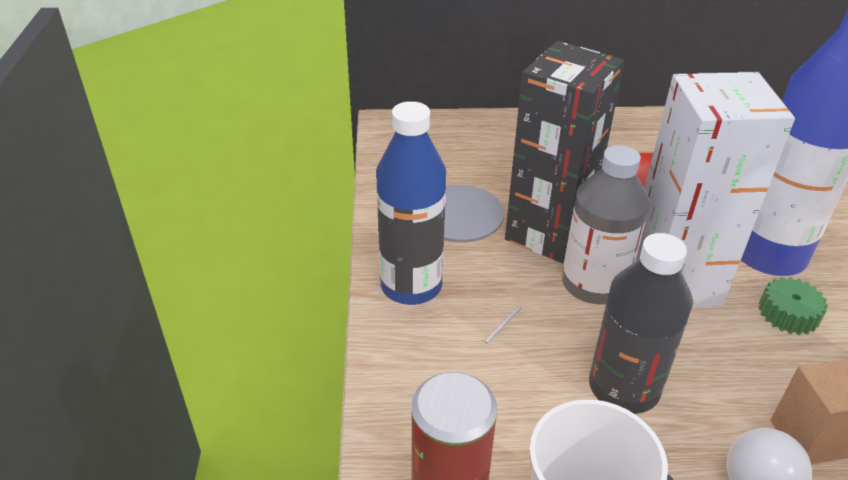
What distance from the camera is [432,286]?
71.0cm

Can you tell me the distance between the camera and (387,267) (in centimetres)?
69.6

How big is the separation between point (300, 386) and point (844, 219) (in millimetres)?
1116

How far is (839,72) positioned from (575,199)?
0.23 m

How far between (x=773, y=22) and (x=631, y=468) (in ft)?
2.11

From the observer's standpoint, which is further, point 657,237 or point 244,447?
point 244,447

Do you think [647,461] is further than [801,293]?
No

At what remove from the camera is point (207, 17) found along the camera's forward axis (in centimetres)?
292.8

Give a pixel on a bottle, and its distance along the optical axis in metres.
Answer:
(411, 209), 0.640 metres

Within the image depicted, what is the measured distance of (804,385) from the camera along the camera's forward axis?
1.873 ft

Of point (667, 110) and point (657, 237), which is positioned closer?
point (657, 237)

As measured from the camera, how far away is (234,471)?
1.46 m

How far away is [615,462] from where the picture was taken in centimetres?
52.0

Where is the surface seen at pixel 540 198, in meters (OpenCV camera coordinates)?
(0.111, -0.040, 0.728)

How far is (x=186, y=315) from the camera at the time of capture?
1.76 metres

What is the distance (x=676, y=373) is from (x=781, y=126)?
22.2 cm

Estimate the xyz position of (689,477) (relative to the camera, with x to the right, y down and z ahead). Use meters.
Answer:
(0.202, 0.181, 0.582)

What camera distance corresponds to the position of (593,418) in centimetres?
50.8
